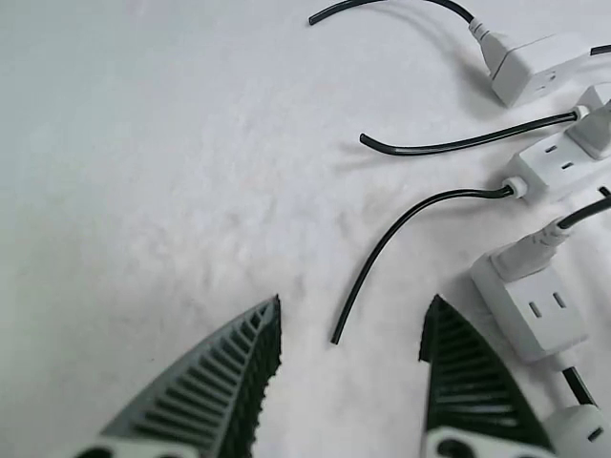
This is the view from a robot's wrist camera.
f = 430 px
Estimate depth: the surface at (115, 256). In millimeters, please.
The z-distance from the camera to the surface at (115, 256) is 194mm.
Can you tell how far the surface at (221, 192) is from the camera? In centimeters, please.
The surface at (221, 192) is at a depth of 20.7cm.
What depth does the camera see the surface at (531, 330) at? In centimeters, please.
Measured from the camera, the surface at (531, 330) is 16.7cm away.
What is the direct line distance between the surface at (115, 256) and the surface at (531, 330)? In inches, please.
Straight-line distance, the surface at (115, 256) to the surface at (531, 330): 6.9in.
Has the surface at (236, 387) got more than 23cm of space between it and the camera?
No
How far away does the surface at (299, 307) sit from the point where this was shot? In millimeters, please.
Measured from the camera, the surface at (299, 307) is 184mm away.
